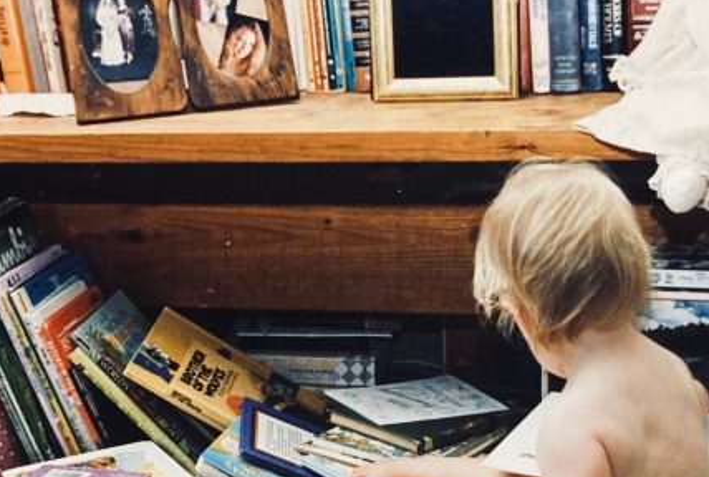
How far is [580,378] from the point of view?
3.71 ft

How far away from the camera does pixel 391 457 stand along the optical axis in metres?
1.54

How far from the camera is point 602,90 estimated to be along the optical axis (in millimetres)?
1628

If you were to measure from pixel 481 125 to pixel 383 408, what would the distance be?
16.1 inches

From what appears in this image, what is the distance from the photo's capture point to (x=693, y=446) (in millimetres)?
1140

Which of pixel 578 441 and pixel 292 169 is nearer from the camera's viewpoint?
pixel 578 441

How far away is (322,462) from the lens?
1.53m

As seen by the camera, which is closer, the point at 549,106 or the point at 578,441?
the point at 578,441

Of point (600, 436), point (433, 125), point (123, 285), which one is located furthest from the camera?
point (123, 285)

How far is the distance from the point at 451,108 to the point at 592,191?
0.49m

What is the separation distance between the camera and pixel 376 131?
1.49 m

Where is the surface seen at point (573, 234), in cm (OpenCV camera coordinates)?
(20, 0, 110)

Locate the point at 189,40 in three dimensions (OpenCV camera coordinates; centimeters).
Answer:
(-22, -26, 167)

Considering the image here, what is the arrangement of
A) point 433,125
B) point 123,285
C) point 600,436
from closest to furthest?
point 600,436
point 433,125
point 123,285

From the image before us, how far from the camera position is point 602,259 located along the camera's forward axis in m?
1.11

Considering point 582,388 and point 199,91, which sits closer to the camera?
point 582,388

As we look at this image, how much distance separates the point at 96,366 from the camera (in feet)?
5.36

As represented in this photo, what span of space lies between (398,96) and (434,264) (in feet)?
0.76

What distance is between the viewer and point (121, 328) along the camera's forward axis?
1724 millimetres

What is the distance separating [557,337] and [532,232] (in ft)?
0.36

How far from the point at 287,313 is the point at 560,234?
81cm

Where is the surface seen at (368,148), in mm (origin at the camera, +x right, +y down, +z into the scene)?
(17, -110, 1502)

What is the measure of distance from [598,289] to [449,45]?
0.60 meters
